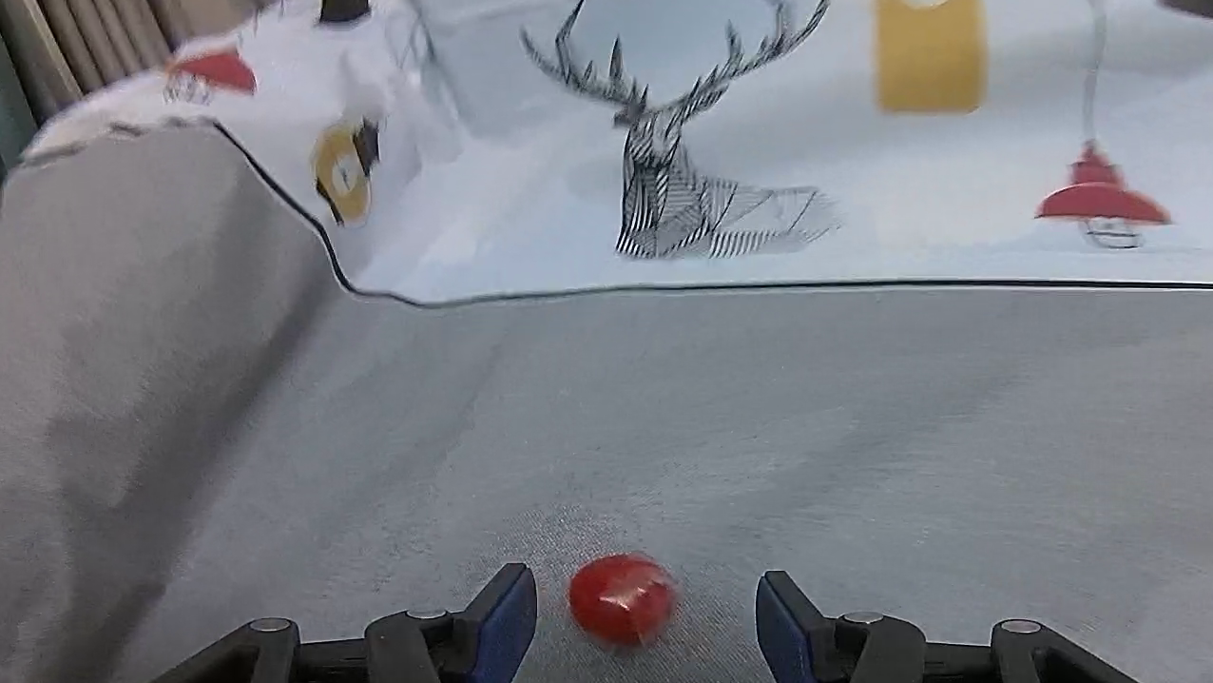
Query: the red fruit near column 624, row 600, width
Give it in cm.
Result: 3.5cm
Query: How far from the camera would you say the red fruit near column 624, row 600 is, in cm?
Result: 21.7cm
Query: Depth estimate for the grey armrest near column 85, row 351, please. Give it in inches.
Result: 9.1in
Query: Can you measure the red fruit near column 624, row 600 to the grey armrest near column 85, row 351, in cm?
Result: 24.9cm
